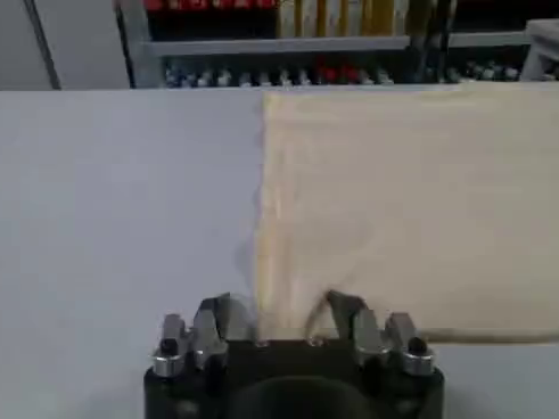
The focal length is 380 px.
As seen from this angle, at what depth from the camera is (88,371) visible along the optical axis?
0.194 metres

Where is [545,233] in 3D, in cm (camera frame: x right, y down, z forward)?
(20.0, 1.9, 29.3)

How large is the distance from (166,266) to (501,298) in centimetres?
21.8

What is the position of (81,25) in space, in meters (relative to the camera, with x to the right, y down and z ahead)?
(-0.925, -0.858, 1.702)

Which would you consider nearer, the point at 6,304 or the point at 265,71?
the point at 6,304

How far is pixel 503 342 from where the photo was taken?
8.51 inches

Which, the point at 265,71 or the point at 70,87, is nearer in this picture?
the point at 265,71

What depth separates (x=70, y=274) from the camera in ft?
0.829

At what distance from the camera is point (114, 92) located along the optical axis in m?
0.590

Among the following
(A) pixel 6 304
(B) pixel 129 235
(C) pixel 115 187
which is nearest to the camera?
(A) pixel 6 304

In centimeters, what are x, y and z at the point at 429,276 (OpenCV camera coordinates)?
(9.9, 4.4, 25.3)

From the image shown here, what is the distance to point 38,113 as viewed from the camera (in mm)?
515

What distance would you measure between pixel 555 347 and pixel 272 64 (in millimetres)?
1439

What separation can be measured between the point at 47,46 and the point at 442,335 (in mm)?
2121

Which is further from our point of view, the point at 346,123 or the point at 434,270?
the point at 346,123

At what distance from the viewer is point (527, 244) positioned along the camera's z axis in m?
0.282

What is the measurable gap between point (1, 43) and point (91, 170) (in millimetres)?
1919

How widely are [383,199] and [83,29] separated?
74.92 inches

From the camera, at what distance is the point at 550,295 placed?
24.2cm

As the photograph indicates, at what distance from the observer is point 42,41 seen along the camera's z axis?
1.722m

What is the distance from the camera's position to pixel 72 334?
212 mm

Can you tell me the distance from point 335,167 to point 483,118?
0.795 feet

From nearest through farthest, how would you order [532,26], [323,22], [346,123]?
1. [346,123]
2. [532,26]
3. [323,22]
